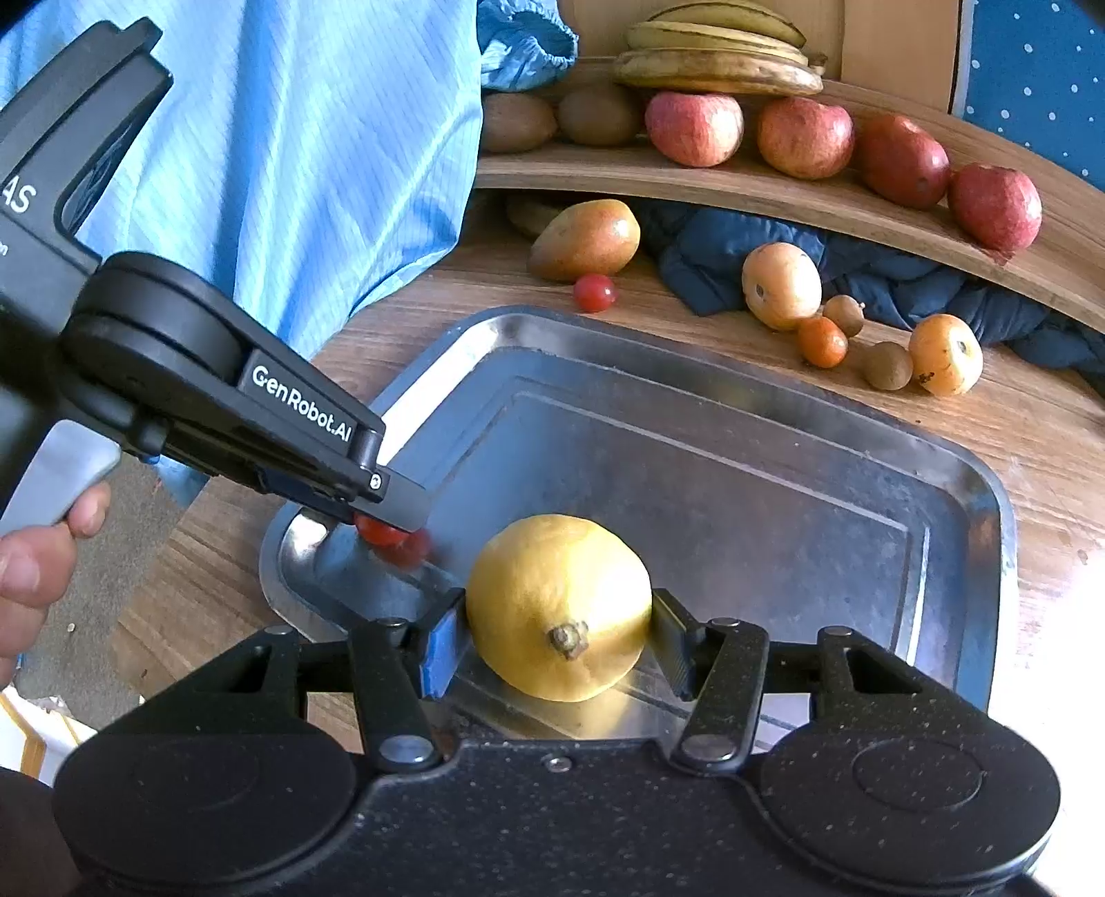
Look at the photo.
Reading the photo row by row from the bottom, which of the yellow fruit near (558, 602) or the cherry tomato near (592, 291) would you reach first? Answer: The yellow fruit
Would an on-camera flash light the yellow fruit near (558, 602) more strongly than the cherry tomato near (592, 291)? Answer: Yes
